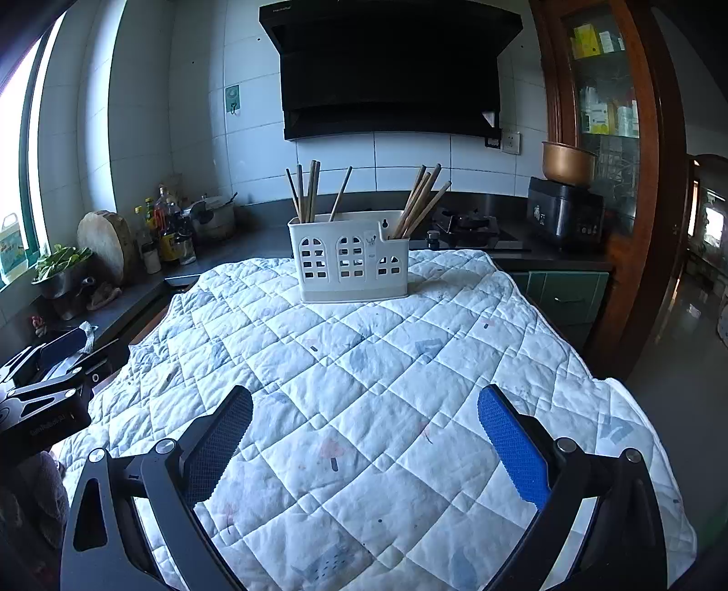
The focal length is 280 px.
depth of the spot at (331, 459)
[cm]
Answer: about 22.8 centimeters
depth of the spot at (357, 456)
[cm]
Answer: about 23.1 centimeters
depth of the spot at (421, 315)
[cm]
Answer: about 43.7 centimeters
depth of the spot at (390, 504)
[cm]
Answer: about 18.6 centimeters
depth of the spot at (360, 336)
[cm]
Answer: about 39.6 centimeters
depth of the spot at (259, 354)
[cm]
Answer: about 36.6 centimeters
